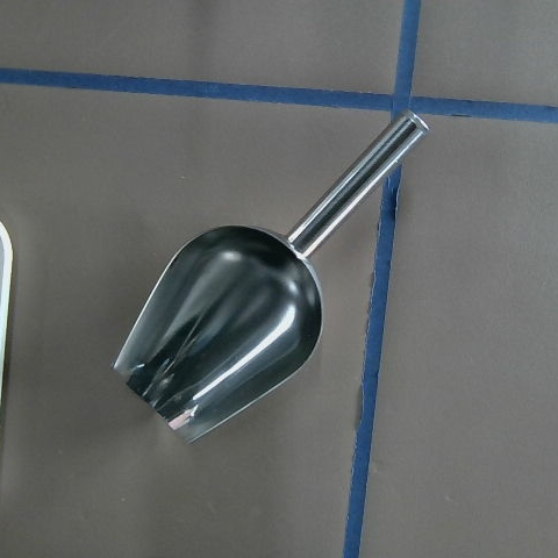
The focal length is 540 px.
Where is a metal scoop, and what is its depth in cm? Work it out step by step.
Location: (230, 320)
Edge pixels: (147, 401), (424, 124)
Size in pixels = √((424 − 147)² + (401 − 124)²) = 392 px
Real size ≈ 23.3 cm
Depth = focal length × real size / size in pixels = 540 × 23.3 / 392 = 32.1 cm
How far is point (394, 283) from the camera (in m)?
0.34
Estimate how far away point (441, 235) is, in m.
0.33
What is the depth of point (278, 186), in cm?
34.3
